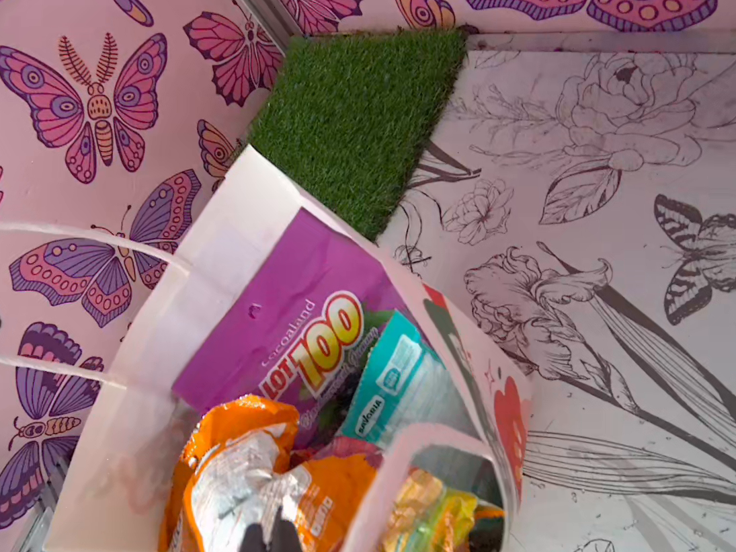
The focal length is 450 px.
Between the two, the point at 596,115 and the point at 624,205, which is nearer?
the point at 624,205

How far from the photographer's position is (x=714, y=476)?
1.120 feet

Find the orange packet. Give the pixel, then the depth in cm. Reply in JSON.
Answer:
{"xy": [247, 477], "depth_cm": 19.1}

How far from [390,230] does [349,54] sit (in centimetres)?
25.5

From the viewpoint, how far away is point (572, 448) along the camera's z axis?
1.233ft

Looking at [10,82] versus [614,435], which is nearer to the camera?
[614,435]

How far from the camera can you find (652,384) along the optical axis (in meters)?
0.372

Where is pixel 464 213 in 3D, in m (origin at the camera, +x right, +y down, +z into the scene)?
(0.088, -0.057, 0.483)

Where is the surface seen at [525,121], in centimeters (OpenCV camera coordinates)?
(14.4, -13.9, 49.3)

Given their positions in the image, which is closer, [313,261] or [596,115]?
[313,261]

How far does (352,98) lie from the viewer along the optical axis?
0.599m

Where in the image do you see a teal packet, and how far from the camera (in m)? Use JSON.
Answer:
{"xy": [402, 372], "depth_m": 0.243}

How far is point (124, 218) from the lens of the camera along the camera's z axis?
23.60 inches

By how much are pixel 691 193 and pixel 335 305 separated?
0.999 ft

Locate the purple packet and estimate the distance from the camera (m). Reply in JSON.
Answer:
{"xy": [261, 318], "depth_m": 0.261}

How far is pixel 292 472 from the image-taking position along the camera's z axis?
19.1 cm

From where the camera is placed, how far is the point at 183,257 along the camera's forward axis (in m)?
0.242

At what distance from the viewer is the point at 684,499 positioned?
1.124ft

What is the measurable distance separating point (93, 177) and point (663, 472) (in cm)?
64.3

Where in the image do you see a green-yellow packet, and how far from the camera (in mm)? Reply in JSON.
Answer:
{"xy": [423, 525], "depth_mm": 173}

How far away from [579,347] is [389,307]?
0.202 metres
